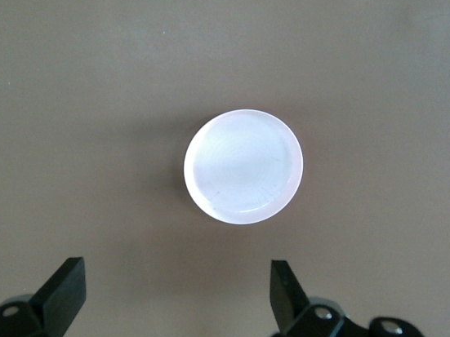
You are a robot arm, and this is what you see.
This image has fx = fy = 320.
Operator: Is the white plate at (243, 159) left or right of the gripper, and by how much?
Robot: Right: 0.081 m.
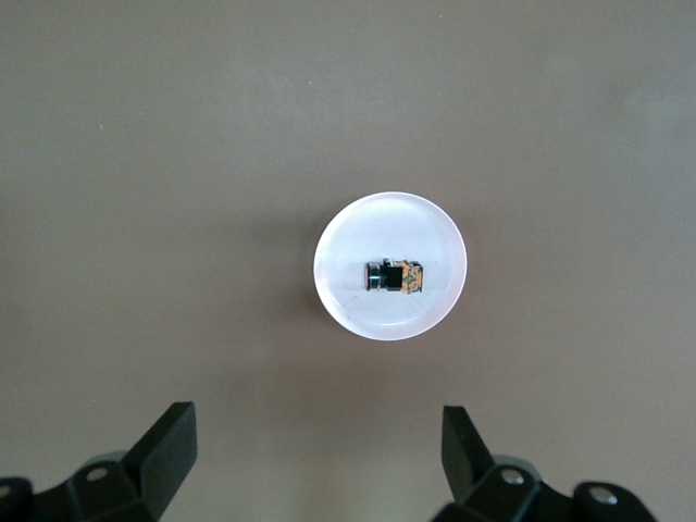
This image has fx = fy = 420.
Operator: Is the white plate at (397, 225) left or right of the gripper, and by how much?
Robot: Right: 0.070 m.
